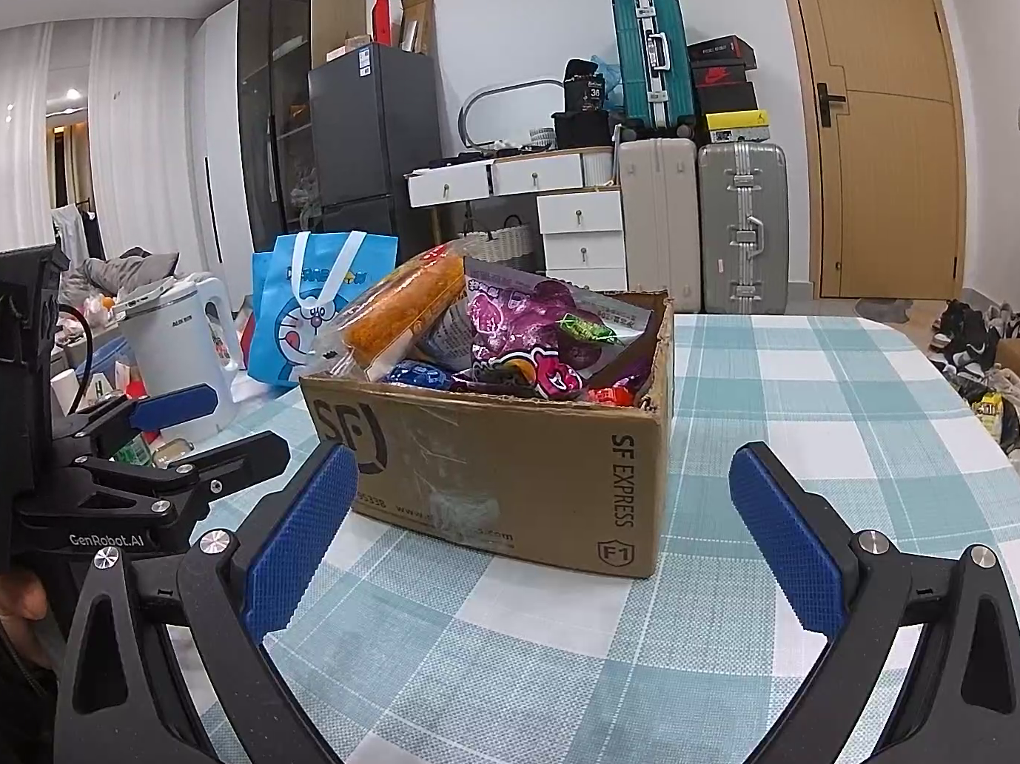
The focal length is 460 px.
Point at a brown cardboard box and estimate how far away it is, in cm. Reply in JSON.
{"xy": [532, 480], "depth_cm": 21.2}
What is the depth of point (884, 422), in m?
0.302
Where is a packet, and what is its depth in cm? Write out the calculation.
Location: (541, 333)
Endpoints: (532, 395), (559, 281)
Size in pixels = √((559 - 532)² + (395 - 281)²) = 117 px
Actual size ≈ 5.6 cm
Depth = focal length · actual size / size in pixels = 460 · 5.6 / 117 = 22.0 cm
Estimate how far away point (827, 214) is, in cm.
195.9
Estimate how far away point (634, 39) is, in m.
1.690
